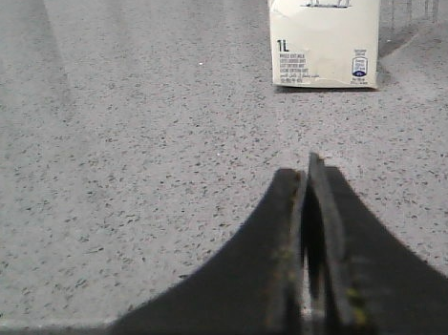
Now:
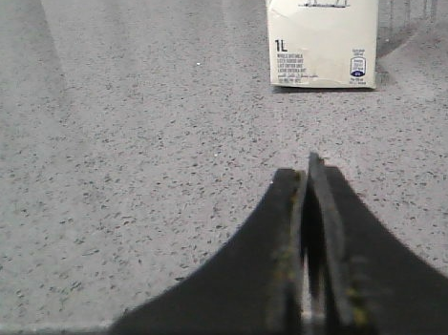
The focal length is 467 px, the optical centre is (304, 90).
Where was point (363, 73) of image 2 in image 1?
[365, 73]
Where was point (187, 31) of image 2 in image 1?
[190, 32]
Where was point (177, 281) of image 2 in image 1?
[180, 278]
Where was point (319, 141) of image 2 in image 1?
[321, 141]
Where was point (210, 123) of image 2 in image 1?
[213, 123]
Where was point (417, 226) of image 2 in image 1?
[419, 225]
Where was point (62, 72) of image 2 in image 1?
[65, 71]
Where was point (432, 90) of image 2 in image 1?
[433, 90]
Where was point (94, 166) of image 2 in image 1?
[97, 165]
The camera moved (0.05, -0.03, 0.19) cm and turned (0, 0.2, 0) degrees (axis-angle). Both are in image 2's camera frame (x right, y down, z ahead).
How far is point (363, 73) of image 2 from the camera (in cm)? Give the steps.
In image 1: (365, 73)
Lens distortion: small
With the camera's turn undone = (365, 73) rotated by (0, -0.2, 0) degrees = (363, 73)
Disparity in x = 363 - 363 = 0 px, too small to triangulate
Depth: about 32.4 cm
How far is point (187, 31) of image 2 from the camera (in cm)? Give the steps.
In image 1: (190, 32)
Lens distortion: small
With the camera's turn undone = (190, 32) rotated by (0, -0.2, 0) degrees = (188, 32)
Disparity in x = 188 - 187 = 1 px, too small to triangulate
Depth: about 47.1 cm
